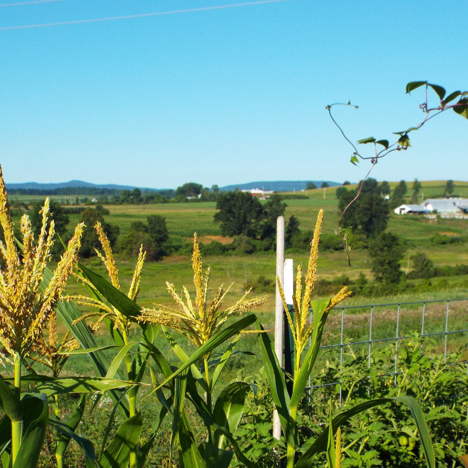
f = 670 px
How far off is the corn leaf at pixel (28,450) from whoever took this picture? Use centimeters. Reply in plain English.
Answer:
The camera sees the corn leaf at pixel (28,450) at a depth of 167.7cm.
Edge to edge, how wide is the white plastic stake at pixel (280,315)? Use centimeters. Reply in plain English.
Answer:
For the white plastic stake at pixel (280,315), the width is 3.4cm.
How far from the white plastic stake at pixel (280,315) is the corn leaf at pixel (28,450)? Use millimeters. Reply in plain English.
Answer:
From the corn leaf at pixel (28,450) to the white plastic stake at pixel (280,315) it is 1103mm.
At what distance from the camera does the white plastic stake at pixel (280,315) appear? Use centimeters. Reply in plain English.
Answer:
Measured from the camera, the white plastic stake at pixel (280,315) is 249.0cm away.
